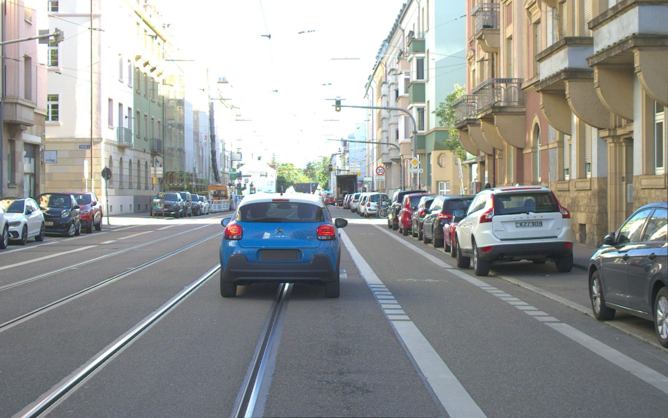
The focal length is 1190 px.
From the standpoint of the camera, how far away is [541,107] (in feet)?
132

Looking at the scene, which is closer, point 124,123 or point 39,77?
point 39,77

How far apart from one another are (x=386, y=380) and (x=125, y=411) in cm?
239

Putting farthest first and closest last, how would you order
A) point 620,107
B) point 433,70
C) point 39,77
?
point 433,70
point 39,77
point 620,107

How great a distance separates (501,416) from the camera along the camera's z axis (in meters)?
8.15

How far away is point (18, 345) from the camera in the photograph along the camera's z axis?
11.8 metres

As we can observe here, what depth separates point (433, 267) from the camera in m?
25.2

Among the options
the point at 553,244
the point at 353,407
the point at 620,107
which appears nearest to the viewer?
the point at 353,407

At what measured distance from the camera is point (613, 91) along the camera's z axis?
26040mm

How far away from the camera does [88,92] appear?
71.6 m

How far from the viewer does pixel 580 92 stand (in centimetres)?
2906

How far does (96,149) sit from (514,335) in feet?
200

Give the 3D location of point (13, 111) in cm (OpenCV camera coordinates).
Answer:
(-1294, -377, 4847)

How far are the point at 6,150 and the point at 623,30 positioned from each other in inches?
1176

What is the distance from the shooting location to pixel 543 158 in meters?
39.8

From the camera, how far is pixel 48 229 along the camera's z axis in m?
38.5

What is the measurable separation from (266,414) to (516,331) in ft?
18.5

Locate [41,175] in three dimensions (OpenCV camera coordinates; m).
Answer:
(-13.28, -1.32, 54.52)

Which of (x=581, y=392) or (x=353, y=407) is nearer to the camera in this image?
(x=353, y=407)

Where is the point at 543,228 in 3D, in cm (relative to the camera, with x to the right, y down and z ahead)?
(388, 44, 2187)

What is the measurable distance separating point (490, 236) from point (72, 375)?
13.4m

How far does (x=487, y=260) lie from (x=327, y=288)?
680 centimetres
